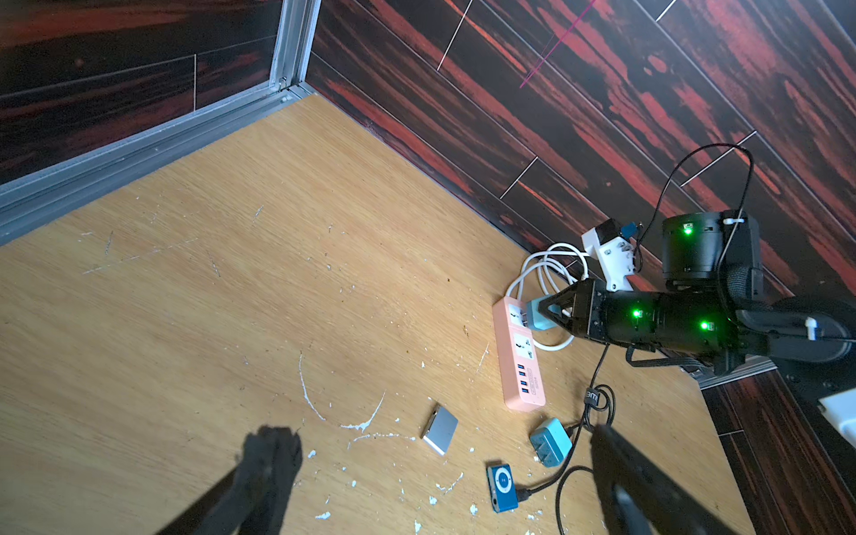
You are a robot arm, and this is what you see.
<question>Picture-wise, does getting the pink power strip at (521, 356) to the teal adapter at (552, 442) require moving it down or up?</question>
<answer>down</answer>
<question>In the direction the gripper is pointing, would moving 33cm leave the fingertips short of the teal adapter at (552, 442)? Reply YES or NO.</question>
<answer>NO</answer>
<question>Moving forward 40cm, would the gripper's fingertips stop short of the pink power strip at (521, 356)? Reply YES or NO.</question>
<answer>NO</answer>
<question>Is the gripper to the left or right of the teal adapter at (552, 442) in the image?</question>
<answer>left</answer>
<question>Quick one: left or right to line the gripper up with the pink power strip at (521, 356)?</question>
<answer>right</answer>
